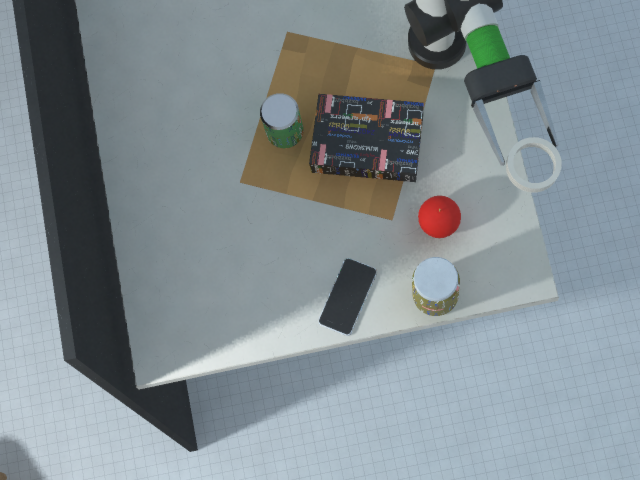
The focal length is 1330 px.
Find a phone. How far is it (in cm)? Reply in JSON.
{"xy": [347, 297], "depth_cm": 250.2}
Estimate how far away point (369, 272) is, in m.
2.512
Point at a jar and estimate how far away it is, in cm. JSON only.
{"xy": [435, 286], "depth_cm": 237.6}
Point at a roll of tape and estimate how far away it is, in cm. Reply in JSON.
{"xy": [539, 144], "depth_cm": 239.1}
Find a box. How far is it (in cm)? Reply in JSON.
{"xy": [366, 137], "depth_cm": 254.0}
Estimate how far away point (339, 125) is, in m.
2.551
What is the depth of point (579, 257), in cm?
334.3
